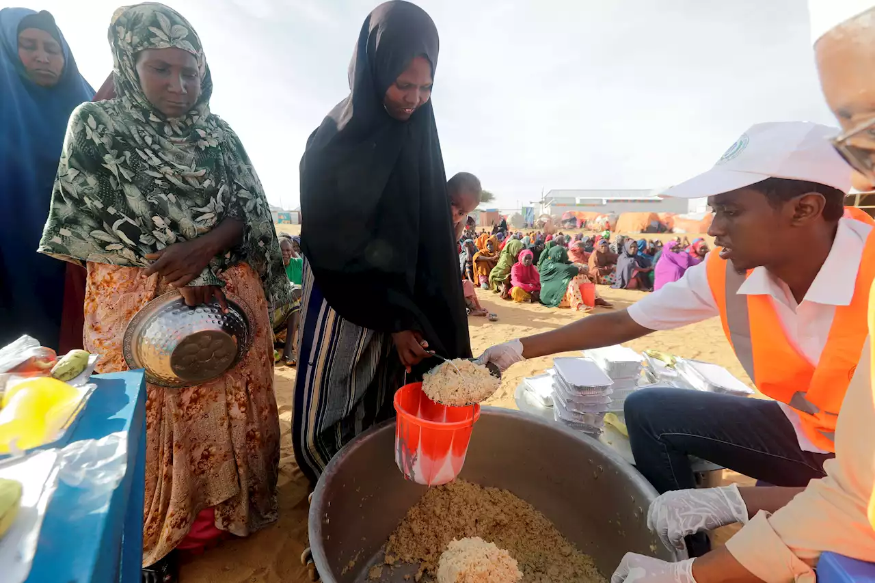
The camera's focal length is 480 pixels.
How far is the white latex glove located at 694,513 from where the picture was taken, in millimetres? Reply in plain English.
The depth of the white latex glove located at 694,513 is 859 mm.

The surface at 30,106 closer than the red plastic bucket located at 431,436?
no

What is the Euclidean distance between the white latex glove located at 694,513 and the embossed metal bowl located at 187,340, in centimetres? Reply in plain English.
Measured in 3D, the distance from the white latex glove located at 694,513 to the embossed metal bowl located at 187,340 is 99.3 cm.

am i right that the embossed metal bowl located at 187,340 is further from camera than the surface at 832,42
yes

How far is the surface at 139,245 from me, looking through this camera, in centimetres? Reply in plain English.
Seen from the camera, the surface at 139,245 lies at a depth of 97.2 cm.

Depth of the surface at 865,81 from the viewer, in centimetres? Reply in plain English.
Looking through the camera, the surface at 865,81 is about 44.5 cm away.

